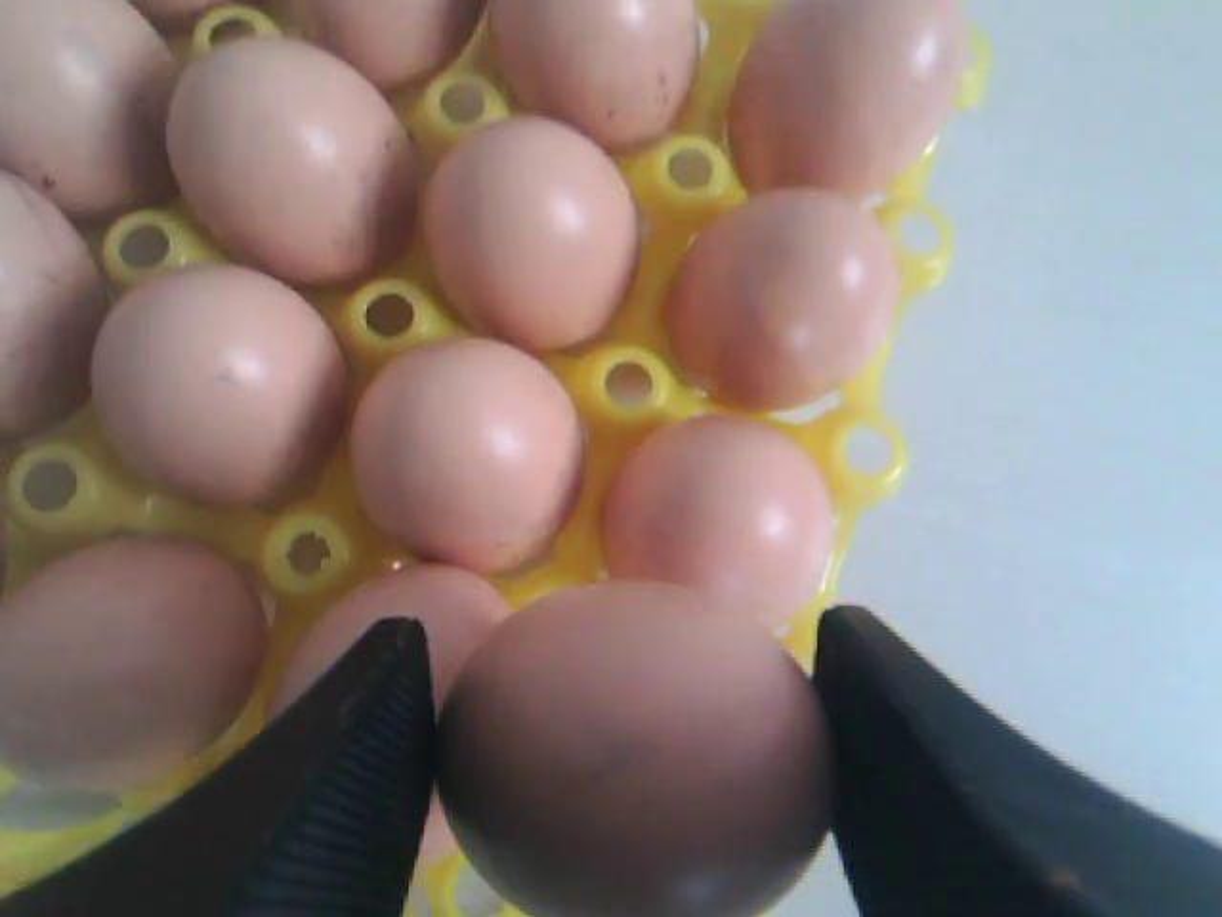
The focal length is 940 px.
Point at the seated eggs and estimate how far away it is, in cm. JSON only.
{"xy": [468, 447], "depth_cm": 15.7}
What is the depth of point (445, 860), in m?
0.068
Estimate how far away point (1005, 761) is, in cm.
8.2
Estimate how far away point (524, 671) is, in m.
0.102
